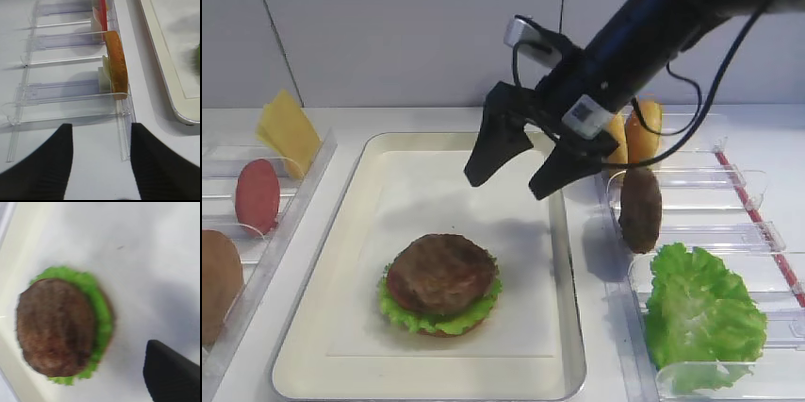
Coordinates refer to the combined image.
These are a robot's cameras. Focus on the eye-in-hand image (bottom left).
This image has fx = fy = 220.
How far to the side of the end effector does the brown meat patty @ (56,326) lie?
In the left-right direction, the brown meat patty @ (56,326) is displaced from the claw by 0.5 in left.
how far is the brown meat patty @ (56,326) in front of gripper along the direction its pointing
Only counting the approach direction, the brown meat patty @ (56,326) is forward of the fingertip plane by 2.2 in.
